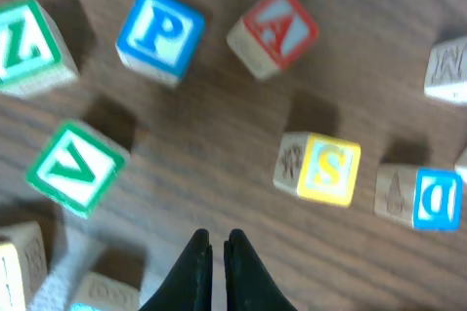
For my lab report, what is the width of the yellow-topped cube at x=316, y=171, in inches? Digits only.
1.6
